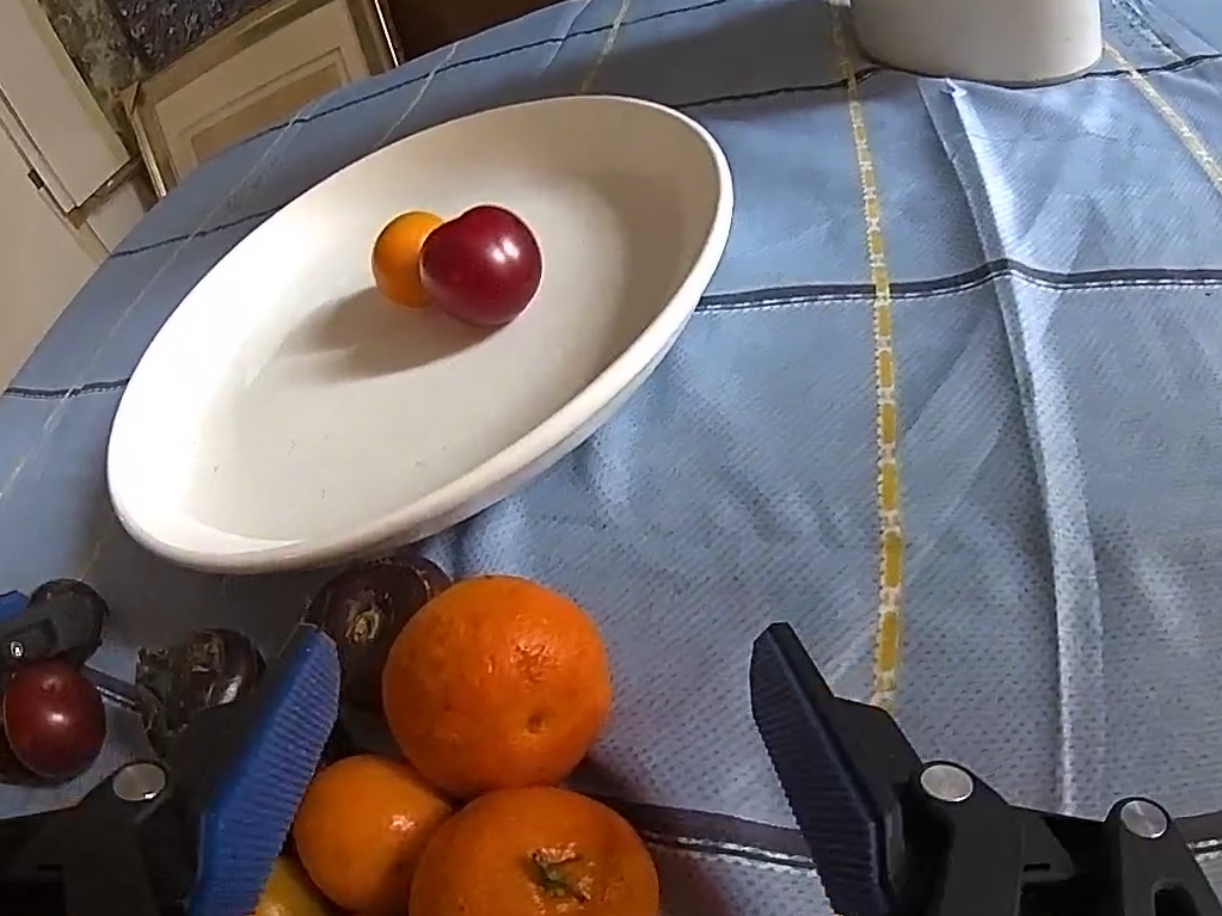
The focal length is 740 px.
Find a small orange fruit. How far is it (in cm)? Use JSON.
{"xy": [406, 258], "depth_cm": 25.7}
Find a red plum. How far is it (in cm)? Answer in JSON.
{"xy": [56, 718], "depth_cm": 18.0}
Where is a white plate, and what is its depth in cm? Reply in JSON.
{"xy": [257, 495], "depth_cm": 24.2}
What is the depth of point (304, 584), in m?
0.220
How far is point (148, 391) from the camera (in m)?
0.285
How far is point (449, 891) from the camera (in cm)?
10.7
